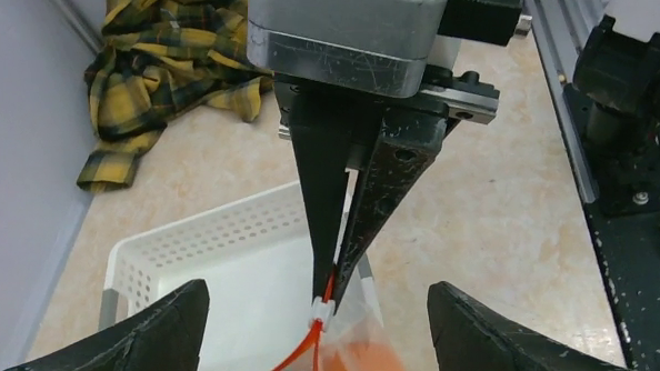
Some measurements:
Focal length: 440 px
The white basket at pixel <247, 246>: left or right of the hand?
Left
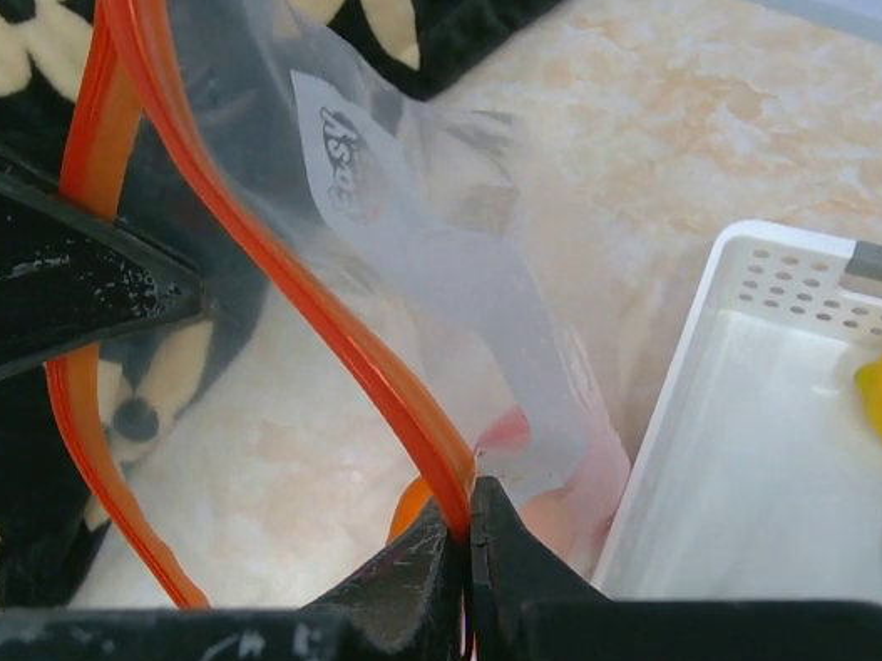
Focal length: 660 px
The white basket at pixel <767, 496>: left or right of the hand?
Right
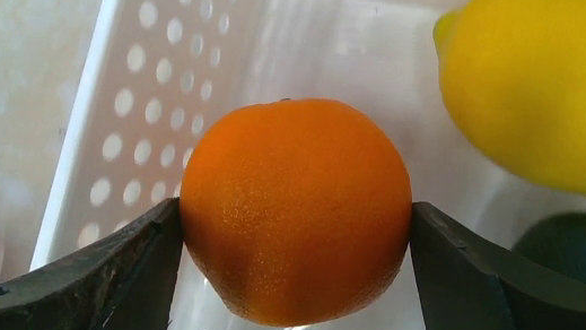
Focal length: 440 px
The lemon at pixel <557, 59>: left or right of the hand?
Right
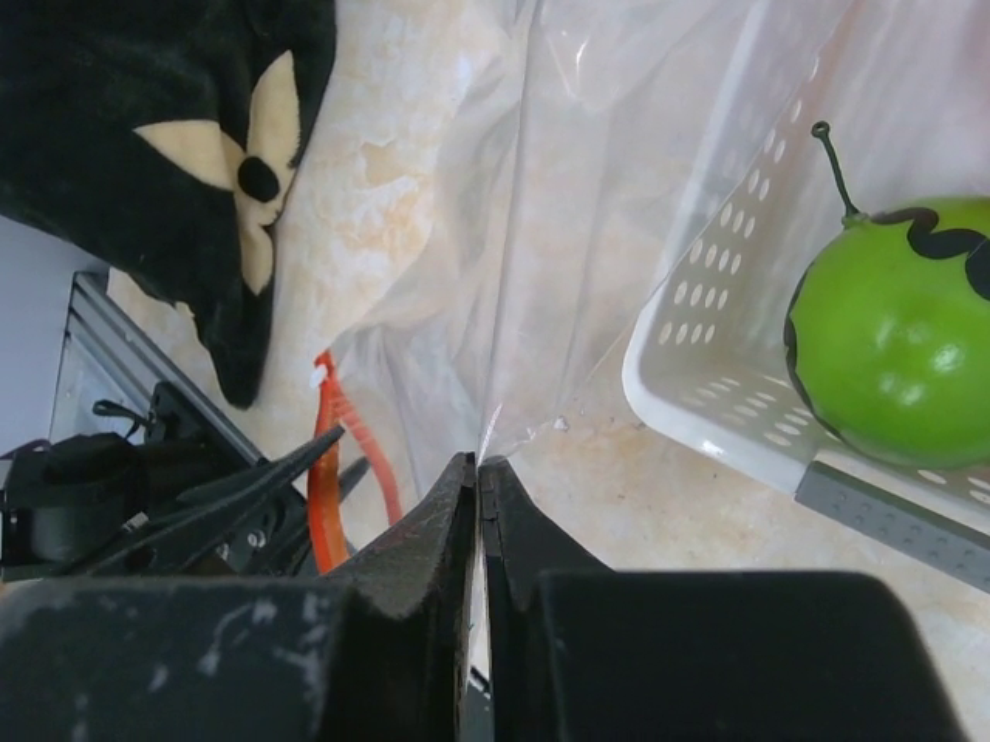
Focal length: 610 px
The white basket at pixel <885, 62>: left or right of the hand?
Right
